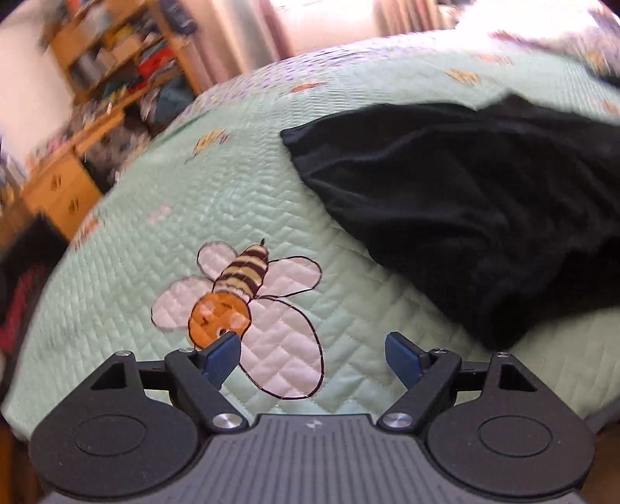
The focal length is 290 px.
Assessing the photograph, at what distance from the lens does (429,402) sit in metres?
0.067

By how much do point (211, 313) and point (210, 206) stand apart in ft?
0.612

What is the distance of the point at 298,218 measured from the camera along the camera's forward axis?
0.293 m

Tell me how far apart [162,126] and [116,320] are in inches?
86.91

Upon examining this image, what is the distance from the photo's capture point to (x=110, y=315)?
0.928 ft

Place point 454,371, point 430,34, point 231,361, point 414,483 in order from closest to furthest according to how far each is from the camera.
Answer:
point 414,483, point 454,371, point 231,361, point 430,34

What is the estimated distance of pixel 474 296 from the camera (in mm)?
162

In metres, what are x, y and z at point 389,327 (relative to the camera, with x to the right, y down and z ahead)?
(0.051, 0.040, 0.188)

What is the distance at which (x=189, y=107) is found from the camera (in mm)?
1121

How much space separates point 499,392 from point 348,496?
53mm

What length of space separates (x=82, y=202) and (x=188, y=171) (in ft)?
3.537

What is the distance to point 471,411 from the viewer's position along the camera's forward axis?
5.9 cm

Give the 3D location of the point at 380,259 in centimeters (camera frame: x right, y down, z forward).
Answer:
(5.1, -0.6, 21.7)

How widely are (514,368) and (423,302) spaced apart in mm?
115

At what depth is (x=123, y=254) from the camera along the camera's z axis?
0.367 meters

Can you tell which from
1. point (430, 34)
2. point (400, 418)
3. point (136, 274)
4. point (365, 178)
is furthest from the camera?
point (430, 34)

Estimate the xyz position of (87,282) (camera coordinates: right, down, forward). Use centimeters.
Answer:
(-35.2, 2.3, 35.1)

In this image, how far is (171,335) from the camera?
0.237 metres

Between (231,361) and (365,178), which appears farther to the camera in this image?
(365,178)

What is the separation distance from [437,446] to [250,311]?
0.196m

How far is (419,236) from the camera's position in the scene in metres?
0.197

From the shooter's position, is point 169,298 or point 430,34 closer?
point 169,298

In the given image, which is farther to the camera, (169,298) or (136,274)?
(136,274)
